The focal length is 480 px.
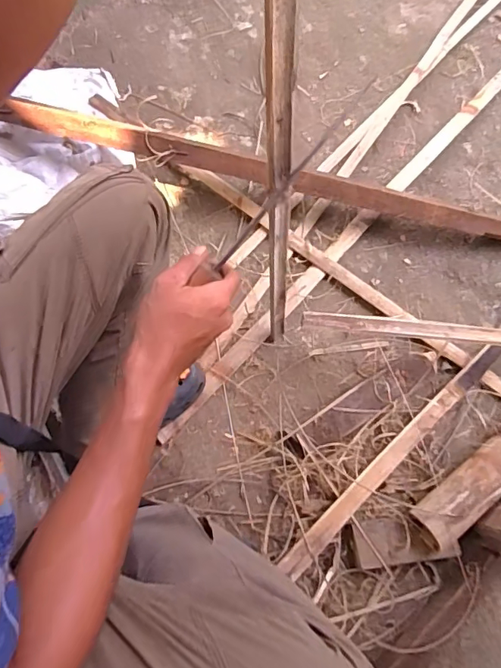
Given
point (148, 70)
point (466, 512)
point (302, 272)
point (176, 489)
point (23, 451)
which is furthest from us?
point (148, 70)

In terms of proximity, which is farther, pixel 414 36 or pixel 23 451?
pixel 414 36

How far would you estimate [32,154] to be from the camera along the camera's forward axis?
85.2 cm

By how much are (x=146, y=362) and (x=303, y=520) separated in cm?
49.5

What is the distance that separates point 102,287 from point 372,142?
2.389ft

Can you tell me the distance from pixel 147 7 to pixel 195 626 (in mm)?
1212

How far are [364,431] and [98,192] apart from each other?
58.2cm

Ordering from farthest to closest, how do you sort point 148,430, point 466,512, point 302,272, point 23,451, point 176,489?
point 302,272
point 176,489
point 466,512
point 23,451
point 148,430

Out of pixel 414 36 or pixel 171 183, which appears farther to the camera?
pixel 414 36

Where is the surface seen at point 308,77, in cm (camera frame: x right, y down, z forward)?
(12.8, -58.1, 101.9)

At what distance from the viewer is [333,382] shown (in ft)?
2.89

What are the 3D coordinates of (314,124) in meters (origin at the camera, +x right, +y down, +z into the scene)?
(0.137, -0.463, 1.007)

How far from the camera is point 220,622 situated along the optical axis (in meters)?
0.45

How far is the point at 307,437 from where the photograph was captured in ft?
2.69

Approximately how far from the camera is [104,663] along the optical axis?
0.43 meters

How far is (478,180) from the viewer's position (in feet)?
3.27

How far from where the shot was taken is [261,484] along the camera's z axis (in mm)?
829

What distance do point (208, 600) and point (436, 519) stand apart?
39.6 cm

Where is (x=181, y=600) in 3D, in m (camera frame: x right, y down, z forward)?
(-0.066, 0.240, 0.488)

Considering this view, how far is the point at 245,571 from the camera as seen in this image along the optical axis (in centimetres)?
55.9

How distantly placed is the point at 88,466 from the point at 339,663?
0.24 meters

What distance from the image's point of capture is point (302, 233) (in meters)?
0.93

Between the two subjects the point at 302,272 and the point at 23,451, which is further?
the point at 302,272
